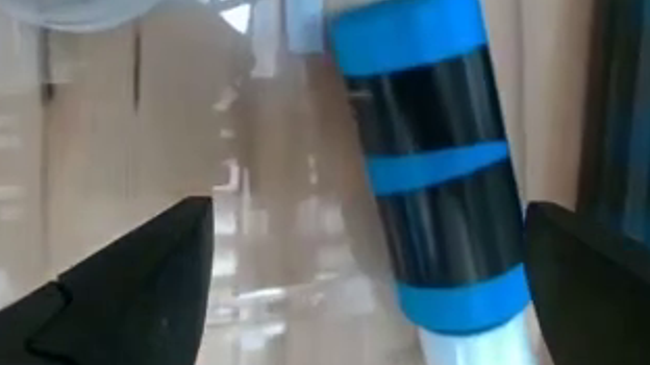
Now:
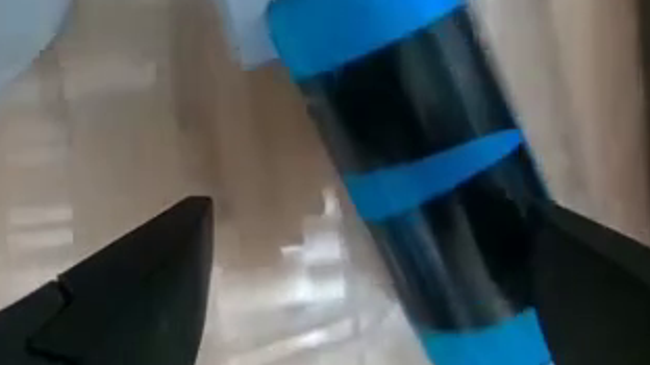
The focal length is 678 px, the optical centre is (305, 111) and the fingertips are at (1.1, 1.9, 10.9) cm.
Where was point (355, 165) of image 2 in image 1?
[378, 150]
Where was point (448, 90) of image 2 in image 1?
[466, 105]
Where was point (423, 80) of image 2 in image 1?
[449, 95]
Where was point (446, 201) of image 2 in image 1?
[447, 187]
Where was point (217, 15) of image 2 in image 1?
[280, 11]
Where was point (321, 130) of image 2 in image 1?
[358, 118]
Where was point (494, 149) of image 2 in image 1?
[492, 153]
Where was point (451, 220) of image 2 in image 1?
[447, 202]
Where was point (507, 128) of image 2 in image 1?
[501, 138]
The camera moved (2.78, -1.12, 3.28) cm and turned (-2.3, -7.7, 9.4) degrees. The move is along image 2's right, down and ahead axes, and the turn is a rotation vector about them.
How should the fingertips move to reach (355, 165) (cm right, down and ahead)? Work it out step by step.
Match in image 1: (378, 150)
Lens distortion: small
Without the rotation = (378, 150) rotated by (2.3, 7.7, -9.4) degrees = (475, 103)
Disparity in x = 475 - 355 = 120 px
Pixels from centre = 475 - 305 = 170 px
Depth = (focal length * move right - pixels from centre * move ahead) / disparity = (678 * 2.78 - 170 * 3.28) / 120 = (1884.84 - 557.6) / 120 = 1327.24 / 120 = 11.1 cm
Right of the camera = (x - centre x) * depth / focal length = (355 - 305) * 11.1 / 678 = 0.8 cm
Down from the camera = (y - centre y) * depth / focal length = (165 - 111) * 11.1 / 678 = 0.9 cm
Offset = (right, down, depth) - fingertips = (0.8, 0.9, 11.1) - (1.1, 1.9, 10.9) = (-0.3, -1.0, 0.2) cm
Would closing now pinch that exact spot? yes
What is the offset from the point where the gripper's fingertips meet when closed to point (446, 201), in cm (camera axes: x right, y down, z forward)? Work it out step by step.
Match in image 1: (447, 187)
Lens distortion: small
Without the rotation = (447, 187) rotated by (2.3, 7.7, -9.4) degrees = (553, 129)
Disparity in x = 553 - 446 = 107 px
Pixels from centre = 553 - 305 = 248 px
Depth = (focal length * move right - pixels from centre * move ahead) / disparity = (678 * 2.78 - 248 * 3.28) / 107 = (1884.84 - 813.44) / 107 = 1071.4 / 107 = 10.0 cm
Right of the camera = (x - centre x) * depth / focal length = (446 - 305) * 10.0 / 678 = 2.1 cm
Down from the camera = (y - centre y) * depth / focal length = (201 - 111) * 10.0 / 678 = 1.3 cm
Offset = (right, down, depth) - fingertips = (2.1, 1.3, 10.0) - (1.1, 1.9, 10.9) = (1.0, -0.6, -0.9) cm
Would closing now pinch that exact spot? yes
